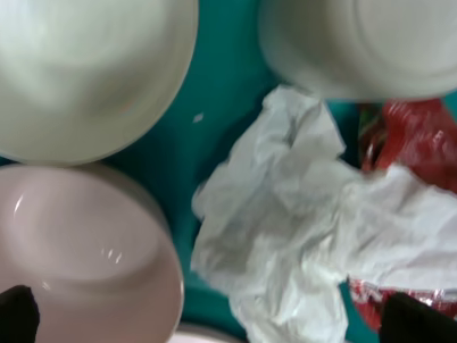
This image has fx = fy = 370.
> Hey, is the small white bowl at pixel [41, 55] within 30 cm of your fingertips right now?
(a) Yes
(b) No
a
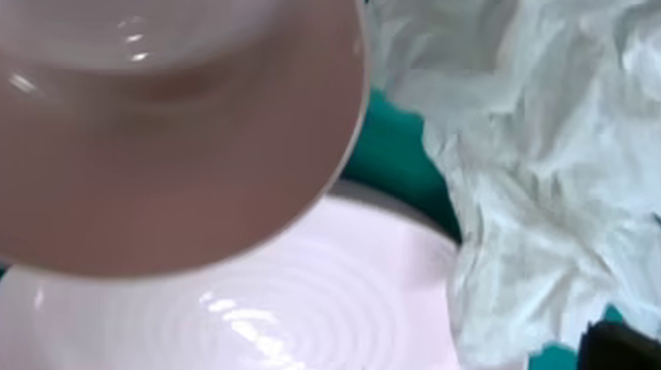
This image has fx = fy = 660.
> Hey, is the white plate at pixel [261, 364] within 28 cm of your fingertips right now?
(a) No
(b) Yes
b
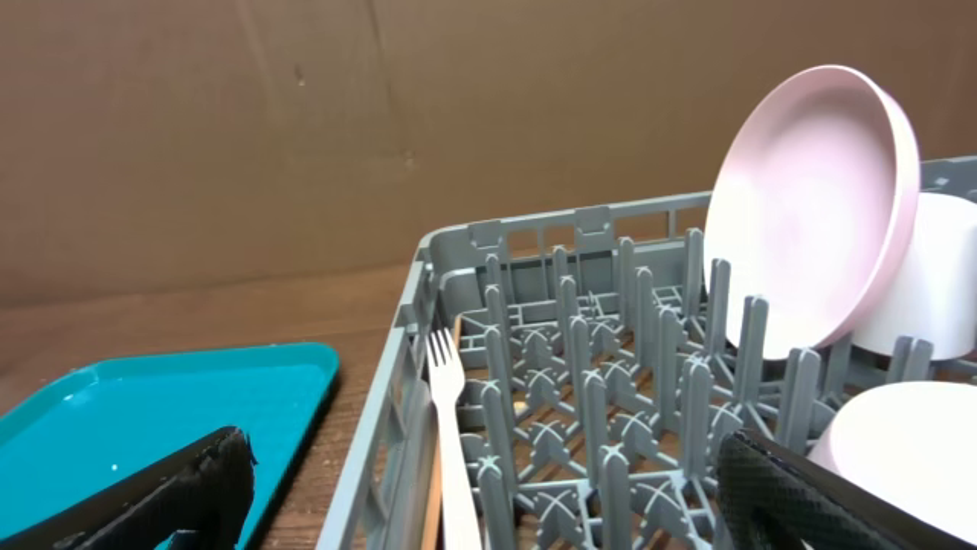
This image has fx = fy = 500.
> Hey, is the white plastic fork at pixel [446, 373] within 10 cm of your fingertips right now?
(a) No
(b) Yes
a
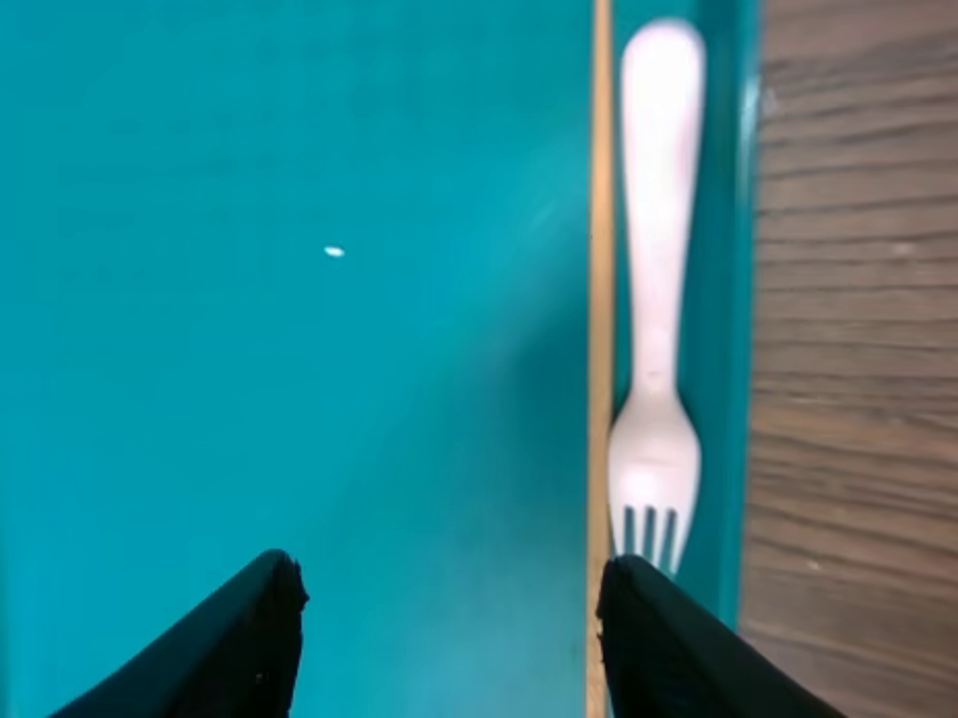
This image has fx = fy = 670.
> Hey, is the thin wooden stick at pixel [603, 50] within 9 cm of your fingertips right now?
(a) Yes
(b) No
b
